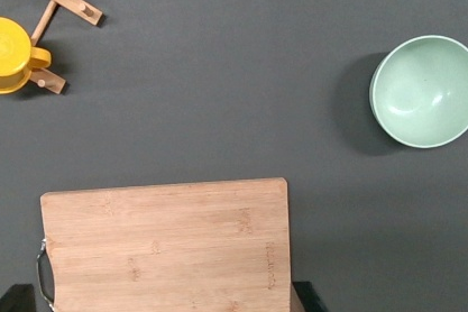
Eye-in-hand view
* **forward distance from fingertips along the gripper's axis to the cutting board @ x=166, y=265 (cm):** 42
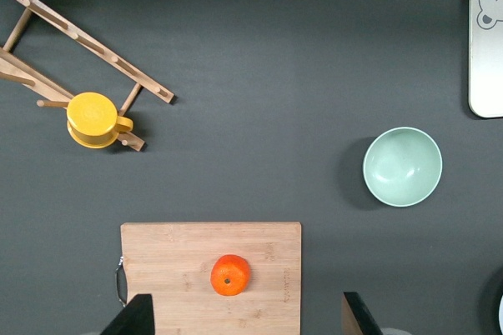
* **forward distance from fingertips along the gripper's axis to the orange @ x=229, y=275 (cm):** 37
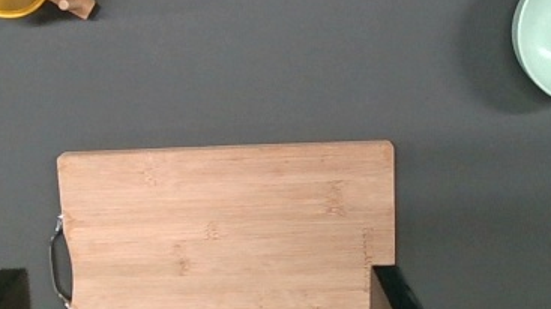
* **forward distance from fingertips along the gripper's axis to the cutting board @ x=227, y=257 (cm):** 41
